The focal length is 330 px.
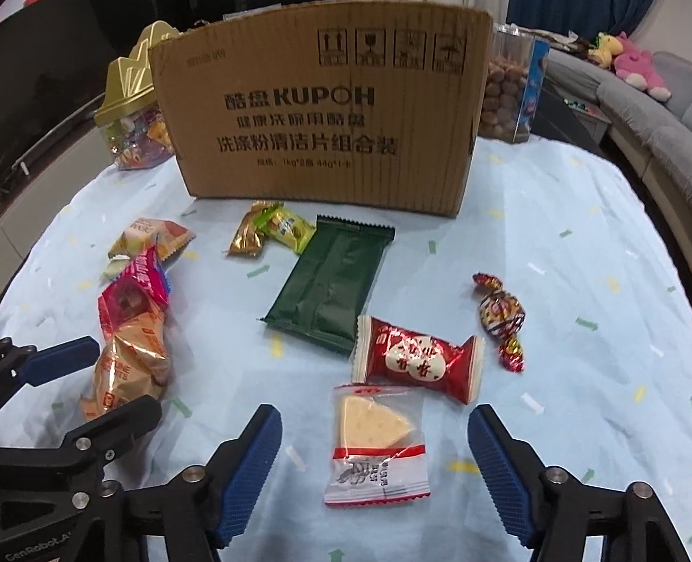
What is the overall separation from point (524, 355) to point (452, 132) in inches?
5.39

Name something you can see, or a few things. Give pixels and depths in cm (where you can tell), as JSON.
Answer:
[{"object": "dark green bar", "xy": [333, 284], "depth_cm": 18.3}, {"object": "twisted foil candy", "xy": [503, 316], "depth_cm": 15.3}, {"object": "clear cheese-wedge packet", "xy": [376, 448]}, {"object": "red candy pack", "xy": [418, 361], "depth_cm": 13.9}]

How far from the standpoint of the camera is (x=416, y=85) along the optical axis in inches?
6.28

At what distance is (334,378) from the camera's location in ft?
0.507

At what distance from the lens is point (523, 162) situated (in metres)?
0.290

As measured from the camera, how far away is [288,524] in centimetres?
10.8

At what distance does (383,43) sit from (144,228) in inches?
7.95

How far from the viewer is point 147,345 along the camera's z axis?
0.133 meters

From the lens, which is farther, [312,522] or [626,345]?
[626,345]

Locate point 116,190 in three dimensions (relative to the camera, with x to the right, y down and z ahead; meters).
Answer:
(-0.289, -0.122, 0.325)

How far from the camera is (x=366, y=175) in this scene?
0.218 m

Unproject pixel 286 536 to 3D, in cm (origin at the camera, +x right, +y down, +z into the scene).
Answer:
(-2.8, 10.5, 10.4)

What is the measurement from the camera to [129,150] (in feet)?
1.094

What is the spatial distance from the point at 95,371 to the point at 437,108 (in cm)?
23.6

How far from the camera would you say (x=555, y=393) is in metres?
0.135

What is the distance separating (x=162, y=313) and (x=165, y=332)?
26 millimetres

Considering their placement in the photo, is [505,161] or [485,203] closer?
[485,203]

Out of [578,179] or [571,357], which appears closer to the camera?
[571,357]
